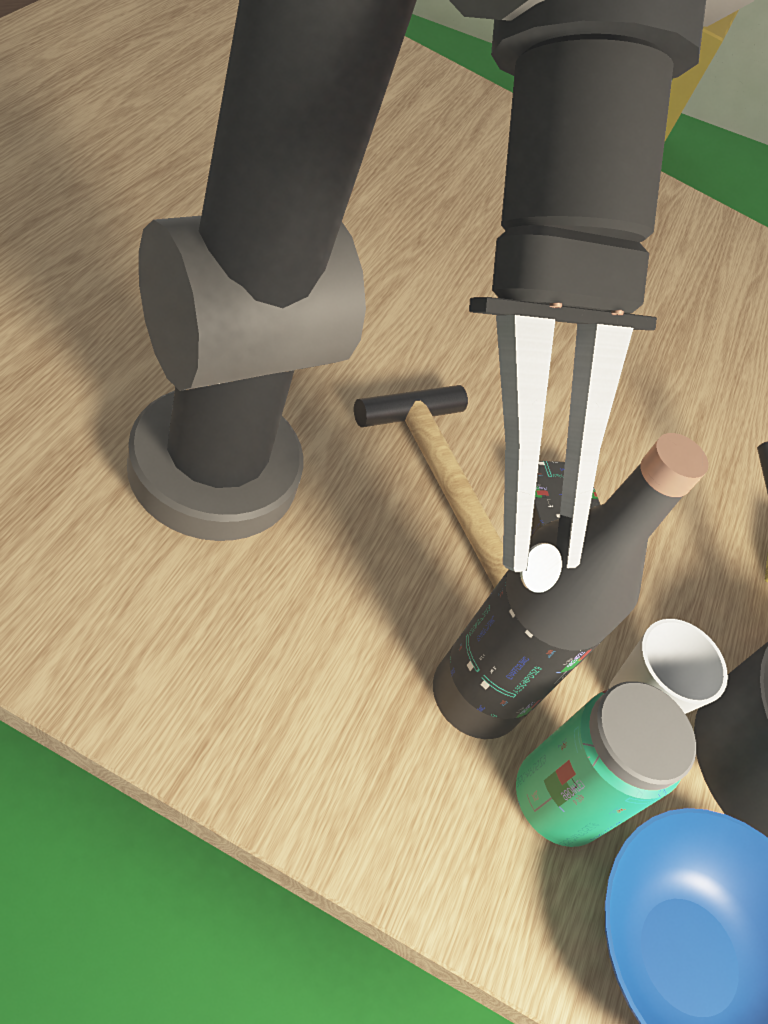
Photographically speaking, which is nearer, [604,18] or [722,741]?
[604,18]

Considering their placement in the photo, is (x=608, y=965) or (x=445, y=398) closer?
(x=608, y=965)

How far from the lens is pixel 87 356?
78.8cm

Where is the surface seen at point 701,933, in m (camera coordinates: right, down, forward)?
(0.225, 0.299, 0.633)

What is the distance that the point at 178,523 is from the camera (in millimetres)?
696

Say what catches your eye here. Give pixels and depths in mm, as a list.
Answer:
- bottle (569, 614): 533 mm
- coin (542, 567): 398 mm

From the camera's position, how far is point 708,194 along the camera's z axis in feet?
8.582

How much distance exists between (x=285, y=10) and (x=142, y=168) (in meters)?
0.612

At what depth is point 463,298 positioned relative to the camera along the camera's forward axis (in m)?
0.984

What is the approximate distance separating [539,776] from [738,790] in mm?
174

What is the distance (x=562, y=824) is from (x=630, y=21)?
49.2cm

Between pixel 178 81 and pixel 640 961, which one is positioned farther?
pixel 178 81

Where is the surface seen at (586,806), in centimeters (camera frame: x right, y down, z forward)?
(13.3, 19.4, 58.7)

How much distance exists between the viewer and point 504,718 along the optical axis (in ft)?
2.123

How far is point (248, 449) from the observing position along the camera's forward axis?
0.672m

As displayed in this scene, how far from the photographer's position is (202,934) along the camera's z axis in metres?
1.119

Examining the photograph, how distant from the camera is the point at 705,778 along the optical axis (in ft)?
2.330

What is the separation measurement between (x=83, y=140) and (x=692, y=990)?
96.8 cm
